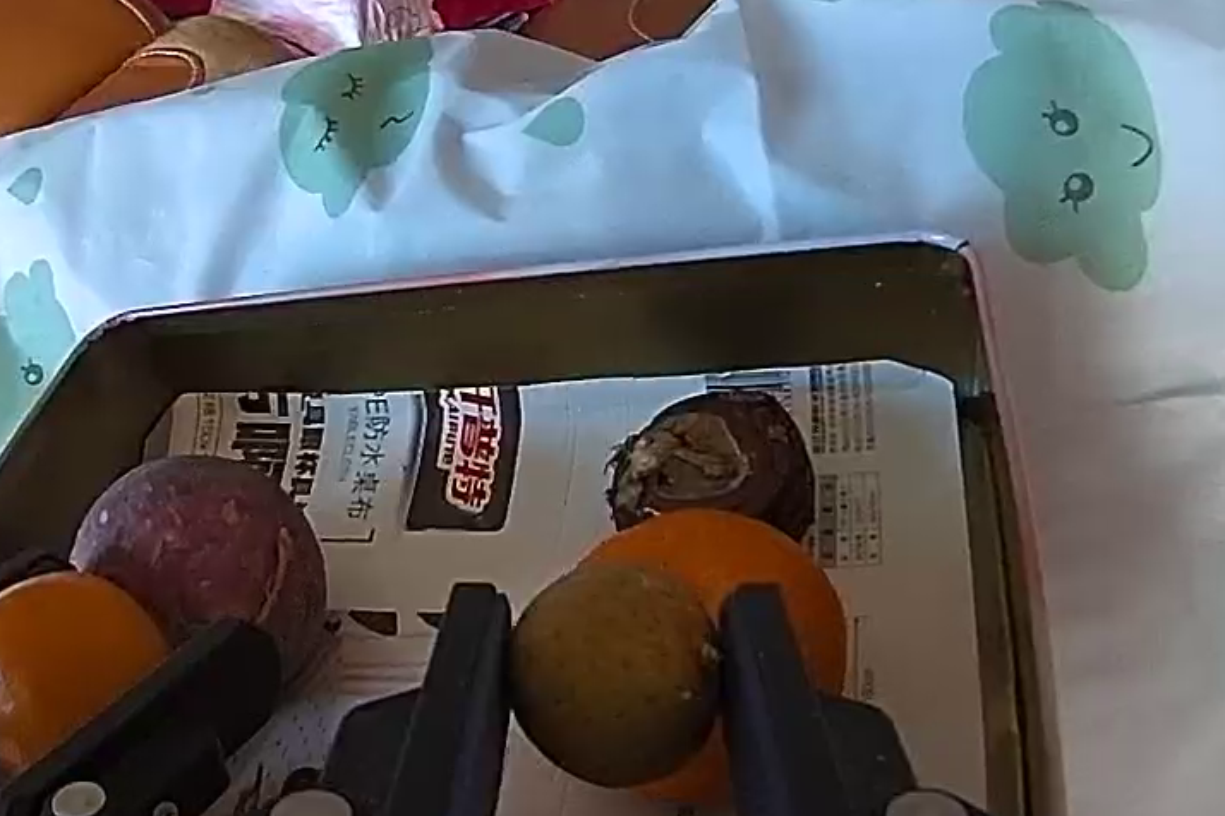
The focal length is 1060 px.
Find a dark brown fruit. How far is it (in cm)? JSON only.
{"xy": [711, 451], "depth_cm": 18.8}
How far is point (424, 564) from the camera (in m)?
0.21
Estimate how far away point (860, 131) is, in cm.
22.0
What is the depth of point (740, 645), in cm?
10.7
